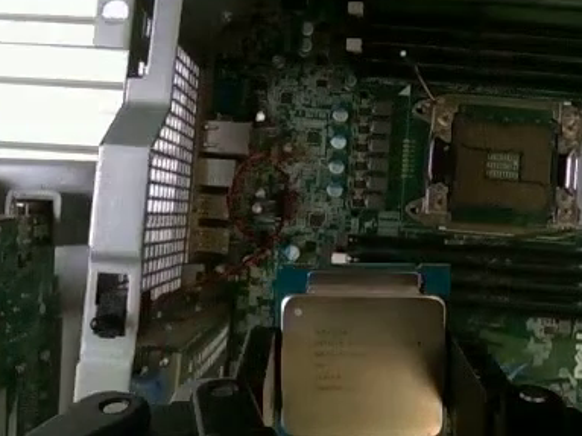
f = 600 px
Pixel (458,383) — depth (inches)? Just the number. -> 5.2
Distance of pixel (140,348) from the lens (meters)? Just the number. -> 0.195
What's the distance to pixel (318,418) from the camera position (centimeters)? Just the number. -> 13.8
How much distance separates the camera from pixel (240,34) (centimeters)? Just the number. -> 34.2
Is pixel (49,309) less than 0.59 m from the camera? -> yes
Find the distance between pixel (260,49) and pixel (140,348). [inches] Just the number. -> 8.0
